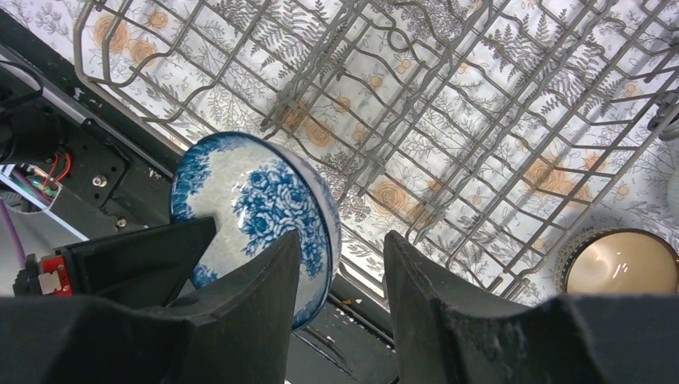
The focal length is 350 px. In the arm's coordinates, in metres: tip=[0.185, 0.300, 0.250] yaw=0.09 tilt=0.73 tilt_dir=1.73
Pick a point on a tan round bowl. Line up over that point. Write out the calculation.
Tan round bowl: at (614, 260)
Going straight down, the gripper lands at: (355, 181)
Error right in the picture ≈ 0.283 m
Error up in the picture ≈ -0.086 m
Picture right, in the arm's axes = (cos(yaw), sin(yaw)) = (cos(0.09), sin(0.09)) = (0.996, 0.090)
Picture up, in the arm's axes = (-sin(yaw), cos(yaw)) = (-0.090, 0.996)
Move = error right · picture right + error up · picture up = 0.283 · (0.996, 0.090) + (-0.086) · (-0.090, 0.996) = (0.290, -0.060) m
New position = tip + move = (0.185, 0.300) + (0.290, -0.060) = (0.475, 0.240) m
Distance to move = √(0.290² + (-0.060)²) = 0.296 m
Already lined up (within 0.02 m)? 0.296 ≥ 0.02, so no
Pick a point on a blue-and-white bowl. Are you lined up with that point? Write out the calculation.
Blue-and-white bowl: at (246, 183)
Going straight down, the gripper lands at: (355, 181)
Error right in the picture ≈ -0.069 m
Error up in the picture ≈ 0.014 m
Picture right, in the arm's axes = (cos(yaw), sin(yaw)) = (cos(0.09), sin(0.09)) = (0.996, 0.090)
Picture up, in the arm's axes = (-sin(yaw), cos(yaw)) = (-0.090, 0.996)
Move = error right · picture right + error up · picture up = -0.069 · (0.996, 0.090) + 0.014 · (-0.090, 0.996) = (-0.070, 0.008) m
New position = tip + move = (0.185, 0.300) + (-0.070, 0.008) = (0.115, 0.308) m
Distance to move = √((-0.070)² + 0.008²) = 0.070 m
Lined up (within 0.02 m)? 0.070 ≥ 0.02, so no
